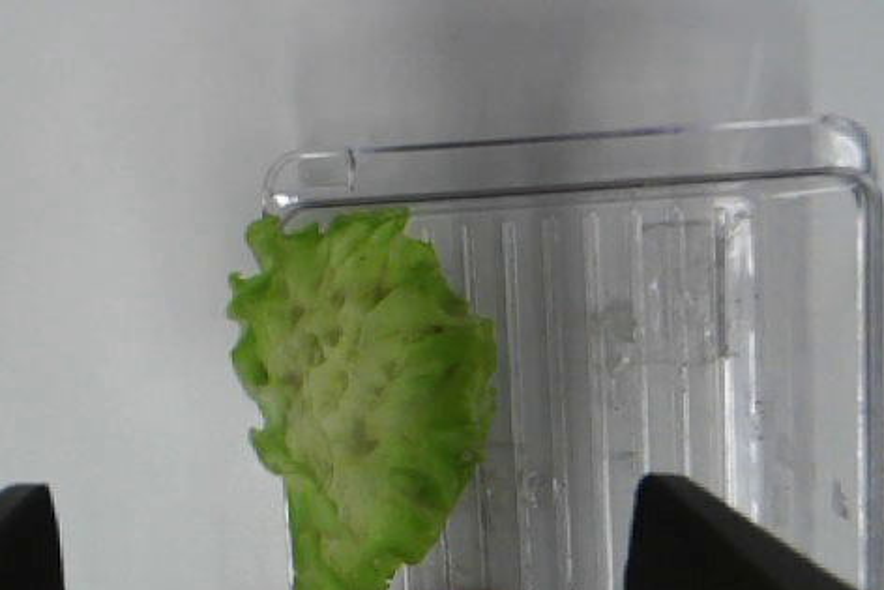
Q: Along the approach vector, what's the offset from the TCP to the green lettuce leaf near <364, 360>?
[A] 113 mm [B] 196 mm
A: [A]
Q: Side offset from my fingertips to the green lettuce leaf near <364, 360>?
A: 8 mm right
